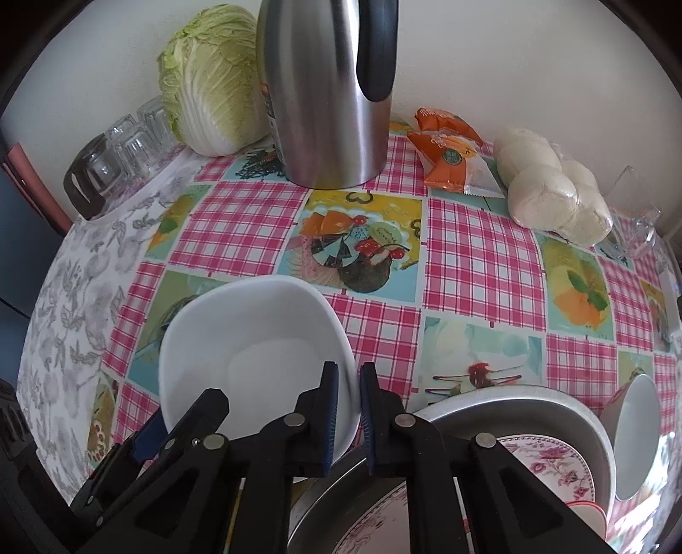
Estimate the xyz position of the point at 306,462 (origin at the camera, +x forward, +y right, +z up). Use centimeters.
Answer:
(6.4, -1.1, -4.6)

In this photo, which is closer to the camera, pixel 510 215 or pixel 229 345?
pixel 229 345

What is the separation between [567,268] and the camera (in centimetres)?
20.3

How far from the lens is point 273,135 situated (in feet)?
0.725

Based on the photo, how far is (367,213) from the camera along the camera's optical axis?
235 mm

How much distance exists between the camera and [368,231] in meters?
0.225

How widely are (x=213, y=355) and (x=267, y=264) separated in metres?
0.089

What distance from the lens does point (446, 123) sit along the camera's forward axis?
0.815 ft

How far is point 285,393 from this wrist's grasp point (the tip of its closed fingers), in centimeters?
6.6

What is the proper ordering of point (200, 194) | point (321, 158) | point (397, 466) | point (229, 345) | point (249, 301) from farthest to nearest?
1. point (200, 194)
2. point (321, 158)
3. point (229, 345)
4. point (249, 301)
5. point (397, 466)

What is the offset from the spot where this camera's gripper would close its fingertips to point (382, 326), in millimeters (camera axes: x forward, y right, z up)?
(61, 26, 17)

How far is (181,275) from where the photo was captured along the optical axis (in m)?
0.214

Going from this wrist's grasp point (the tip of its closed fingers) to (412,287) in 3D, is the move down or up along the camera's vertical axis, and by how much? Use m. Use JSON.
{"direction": "up", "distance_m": 0.046}

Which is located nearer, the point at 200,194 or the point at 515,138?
the point at 515,138

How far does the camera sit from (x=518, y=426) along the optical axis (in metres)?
0.102

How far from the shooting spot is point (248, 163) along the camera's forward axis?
0.281 metres

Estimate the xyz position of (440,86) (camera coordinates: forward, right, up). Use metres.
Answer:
(0.269, 0.139, 0.312)

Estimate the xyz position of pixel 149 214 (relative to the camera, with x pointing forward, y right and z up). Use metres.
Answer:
(0.257, -0.255, 0.112)

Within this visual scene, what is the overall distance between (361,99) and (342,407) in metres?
0.226

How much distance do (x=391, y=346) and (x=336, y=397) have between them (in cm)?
9.5

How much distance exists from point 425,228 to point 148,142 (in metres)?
0.385

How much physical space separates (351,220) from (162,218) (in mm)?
232

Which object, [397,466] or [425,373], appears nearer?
[397,466]

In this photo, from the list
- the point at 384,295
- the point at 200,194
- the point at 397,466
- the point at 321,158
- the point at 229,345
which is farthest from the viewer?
the point at 200,194

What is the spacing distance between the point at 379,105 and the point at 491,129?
0.836 ft

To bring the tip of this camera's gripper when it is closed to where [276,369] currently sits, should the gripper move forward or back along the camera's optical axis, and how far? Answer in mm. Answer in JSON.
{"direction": "forward", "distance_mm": 48}

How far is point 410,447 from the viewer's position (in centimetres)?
6.7
